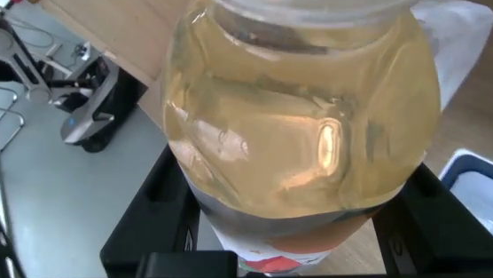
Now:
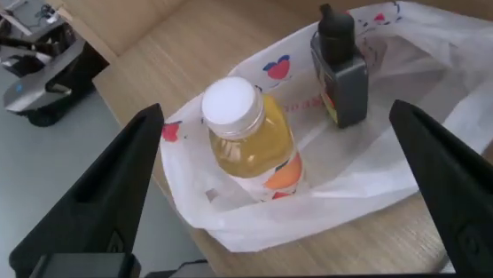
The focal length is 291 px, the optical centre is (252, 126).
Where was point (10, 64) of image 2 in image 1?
[60, 103]
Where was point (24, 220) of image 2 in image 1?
[95, 235]
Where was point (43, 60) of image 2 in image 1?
[86, 94]
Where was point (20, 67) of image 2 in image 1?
[69, 104]
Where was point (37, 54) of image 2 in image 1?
[81, 90]
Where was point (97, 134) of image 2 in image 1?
[143, 151]
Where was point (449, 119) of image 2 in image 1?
hidden
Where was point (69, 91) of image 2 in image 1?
[112, 117]
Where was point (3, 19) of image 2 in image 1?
[46, 64]
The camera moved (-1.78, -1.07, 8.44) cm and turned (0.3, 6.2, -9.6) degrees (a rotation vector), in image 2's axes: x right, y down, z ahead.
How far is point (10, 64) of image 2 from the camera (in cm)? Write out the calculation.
Same point in image 1: (60, 103)
Lens distortion: small
Corrected for the turn = (60, 103) rotated by (-0.3, -6.2, 9.6) degrees = (19, 66)
Disparity in x = 19 - 10 = 9 px, too small to triangulate
Depth by eye ≈ 155.7 cm
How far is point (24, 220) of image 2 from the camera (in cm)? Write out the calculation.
Same point in image 1: (95, 235)
Lens distortion: small
Corrected for the turn = (95, 235) rotated by (-0.3, -6.2, 9.6) degrees = (34, 212)
Disparity in x = 34 - 24 = 10 px
Pixels from centre = 34 - 252 = -218 px
Depth = (focal length * move right - pixels from centre * move ahead) / disparity = (291 * (-1.78) - (-218) * 8.44) / 10 = (-517.98 - (-1839.92)) / 10 = 1321.94 / 10 = 132.2 cm
